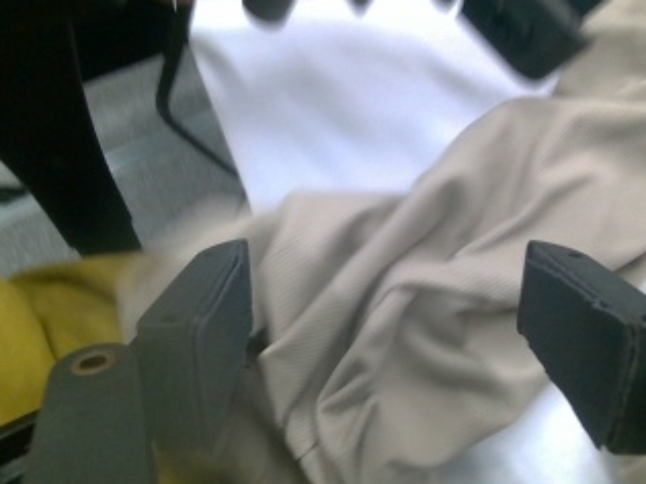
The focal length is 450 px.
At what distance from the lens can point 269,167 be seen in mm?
218

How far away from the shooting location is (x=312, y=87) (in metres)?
0.25

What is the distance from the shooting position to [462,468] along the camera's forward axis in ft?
0.39

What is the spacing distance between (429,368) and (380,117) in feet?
0.46

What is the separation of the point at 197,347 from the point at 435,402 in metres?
0.08

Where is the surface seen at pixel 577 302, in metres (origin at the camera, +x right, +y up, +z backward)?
(0.045, -0.011, -0.076)

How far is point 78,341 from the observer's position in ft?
0.86

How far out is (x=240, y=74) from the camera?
0.867 feet

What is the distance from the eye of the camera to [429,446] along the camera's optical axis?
0.11 m

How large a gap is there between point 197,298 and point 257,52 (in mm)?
236

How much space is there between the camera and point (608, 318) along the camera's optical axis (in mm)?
68

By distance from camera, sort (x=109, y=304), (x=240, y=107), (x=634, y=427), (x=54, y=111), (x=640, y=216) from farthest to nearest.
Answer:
(x=54, y=111) → (x=109, y=304) → (x=240, y=107) → (x=640, y=216) → (x=634, y=427)

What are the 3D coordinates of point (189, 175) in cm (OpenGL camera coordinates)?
(-36.1, 18.1, -123.2)

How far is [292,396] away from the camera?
139 millimetres

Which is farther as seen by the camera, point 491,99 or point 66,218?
point 66,218

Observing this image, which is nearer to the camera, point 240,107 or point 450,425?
point 450,425

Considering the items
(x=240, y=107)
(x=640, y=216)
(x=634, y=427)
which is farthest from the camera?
(x=240, y=107)

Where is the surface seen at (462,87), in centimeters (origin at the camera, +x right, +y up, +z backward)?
(7.2, 8.0, -22.6)

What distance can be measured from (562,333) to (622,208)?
10.1 cm

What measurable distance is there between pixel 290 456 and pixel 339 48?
0.22 metres

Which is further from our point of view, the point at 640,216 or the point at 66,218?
the point at 66,218

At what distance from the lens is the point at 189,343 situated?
6.7 cm

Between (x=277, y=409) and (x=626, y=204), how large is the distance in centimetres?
14.0
